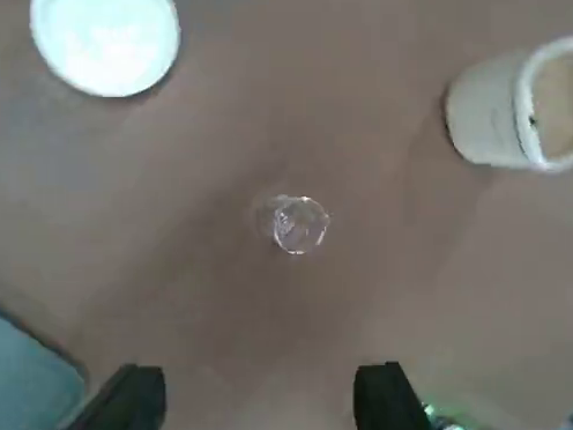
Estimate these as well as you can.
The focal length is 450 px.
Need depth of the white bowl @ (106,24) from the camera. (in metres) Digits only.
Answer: 0.414
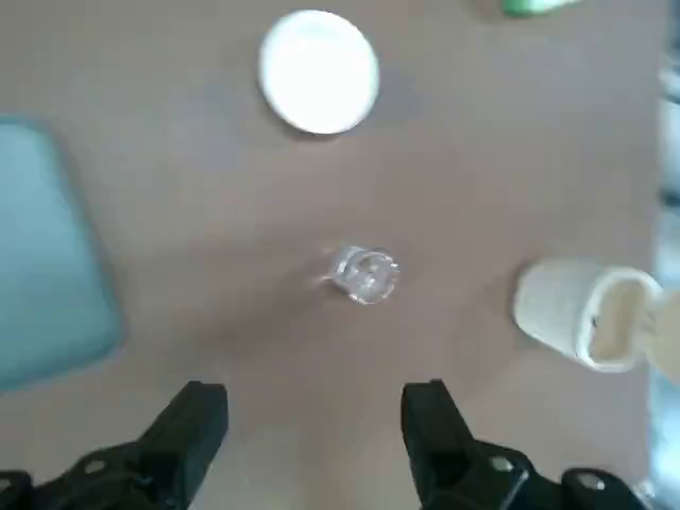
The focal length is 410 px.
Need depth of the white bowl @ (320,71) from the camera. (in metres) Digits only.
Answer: 0.441
